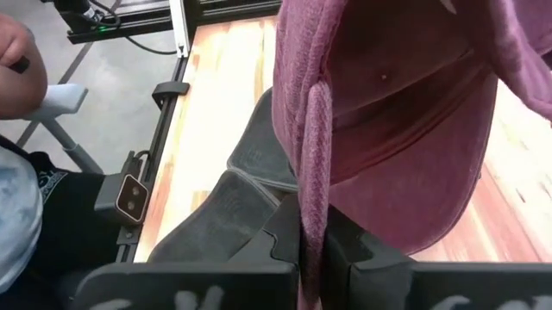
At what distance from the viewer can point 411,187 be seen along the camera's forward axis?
0.513 feet

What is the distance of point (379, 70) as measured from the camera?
13.5 cm

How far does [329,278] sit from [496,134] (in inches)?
14.54

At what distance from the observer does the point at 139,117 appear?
1.706m

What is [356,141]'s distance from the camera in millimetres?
149

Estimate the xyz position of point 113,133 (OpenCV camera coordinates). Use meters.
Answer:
(-0.965, -0.134, 1.644)

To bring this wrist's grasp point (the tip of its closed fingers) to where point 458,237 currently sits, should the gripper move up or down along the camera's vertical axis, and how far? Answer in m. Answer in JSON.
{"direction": "down", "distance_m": 0.061}

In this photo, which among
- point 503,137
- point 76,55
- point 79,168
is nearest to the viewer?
point 503,137

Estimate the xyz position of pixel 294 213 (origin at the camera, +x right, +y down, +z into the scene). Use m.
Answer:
(0.006, 0.018, 0.086)

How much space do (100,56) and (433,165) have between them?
2.694 m

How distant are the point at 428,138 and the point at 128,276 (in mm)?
155

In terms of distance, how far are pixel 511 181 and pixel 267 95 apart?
0.300 metres

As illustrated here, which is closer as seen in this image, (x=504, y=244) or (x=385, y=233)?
(x=385, y=233)

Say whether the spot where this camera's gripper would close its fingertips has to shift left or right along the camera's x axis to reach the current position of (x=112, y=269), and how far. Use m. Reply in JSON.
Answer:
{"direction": "left", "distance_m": 0.031}

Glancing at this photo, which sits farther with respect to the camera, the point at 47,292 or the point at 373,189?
the point at 47,292

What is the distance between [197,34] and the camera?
56.7 cm

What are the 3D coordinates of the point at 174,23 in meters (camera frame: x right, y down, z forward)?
(-0.189, -0.247, 0.515)

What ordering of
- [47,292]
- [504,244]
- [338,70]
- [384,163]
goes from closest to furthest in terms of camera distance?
[338,70], [384,163], [504,244], [47,292]

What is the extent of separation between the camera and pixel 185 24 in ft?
1.736

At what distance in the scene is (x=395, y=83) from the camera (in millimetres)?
138

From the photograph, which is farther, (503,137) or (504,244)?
(503,137)

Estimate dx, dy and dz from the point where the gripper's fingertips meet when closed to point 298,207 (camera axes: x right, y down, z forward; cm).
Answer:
(-0.3, -0.2, -1.8)

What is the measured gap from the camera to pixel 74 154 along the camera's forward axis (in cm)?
84.7

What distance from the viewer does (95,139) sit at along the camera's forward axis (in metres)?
1.632

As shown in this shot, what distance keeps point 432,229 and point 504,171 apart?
0.218 metres

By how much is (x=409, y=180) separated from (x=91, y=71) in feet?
8.338

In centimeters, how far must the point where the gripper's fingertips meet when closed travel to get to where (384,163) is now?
6.7
